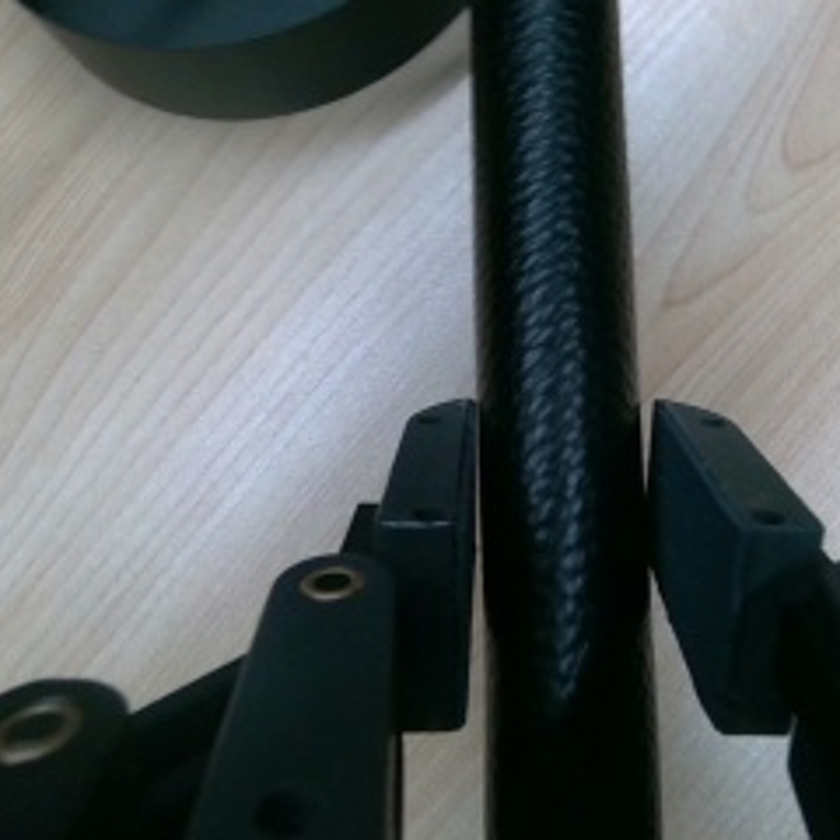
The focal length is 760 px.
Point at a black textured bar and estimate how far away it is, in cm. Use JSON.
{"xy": [575, 785], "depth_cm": 8.6}
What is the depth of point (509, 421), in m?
0.10
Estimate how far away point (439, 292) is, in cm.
19.3
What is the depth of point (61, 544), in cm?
19.4
